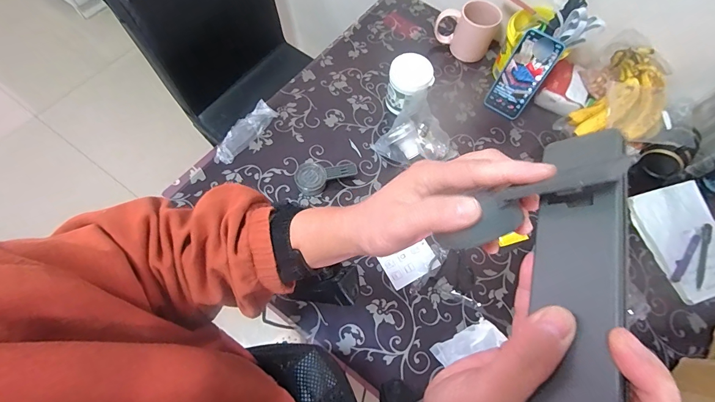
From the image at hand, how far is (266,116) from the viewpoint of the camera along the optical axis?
0.739 m

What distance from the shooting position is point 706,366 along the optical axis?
1.764ft

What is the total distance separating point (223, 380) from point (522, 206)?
0.863ft

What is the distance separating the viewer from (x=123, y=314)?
0.237m

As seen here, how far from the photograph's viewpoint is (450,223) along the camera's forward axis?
20.7 cm

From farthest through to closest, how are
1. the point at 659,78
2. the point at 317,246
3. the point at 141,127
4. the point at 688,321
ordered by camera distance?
1. the point at 141,127
2. the point at 659,78
3. the point at 688,321
4. the point at 317,246

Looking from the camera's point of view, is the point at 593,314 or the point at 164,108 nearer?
the point at 593,314

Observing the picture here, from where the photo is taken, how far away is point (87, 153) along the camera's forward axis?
1.607 metres

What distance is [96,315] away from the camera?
223mm

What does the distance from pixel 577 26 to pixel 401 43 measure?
0.372 metres

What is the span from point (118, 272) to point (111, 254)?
0.015m

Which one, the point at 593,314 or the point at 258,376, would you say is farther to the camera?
the point at 258,376

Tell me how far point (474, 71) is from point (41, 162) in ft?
6.121

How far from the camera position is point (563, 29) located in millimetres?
686

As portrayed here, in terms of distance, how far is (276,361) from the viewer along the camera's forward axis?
16.15 inches

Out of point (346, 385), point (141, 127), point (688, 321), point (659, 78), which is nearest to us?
point (346, 385)

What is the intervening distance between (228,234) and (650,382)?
0.860 feet

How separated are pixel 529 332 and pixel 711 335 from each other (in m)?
0.715

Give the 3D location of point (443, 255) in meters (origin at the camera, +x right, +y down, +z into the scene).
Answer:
(0.157, 0.099, 0.648)

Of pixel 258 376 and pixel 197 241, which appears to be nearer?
pixel 197 241

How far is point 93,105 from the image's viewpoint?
161.3 cm

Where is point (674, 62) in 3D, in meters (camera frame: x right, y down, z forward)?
(0.632, -0.275, 0.709)

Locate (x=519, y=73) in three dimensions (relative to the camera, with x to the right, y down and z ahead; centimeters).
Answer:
(33.1, -26.1, 72.7)
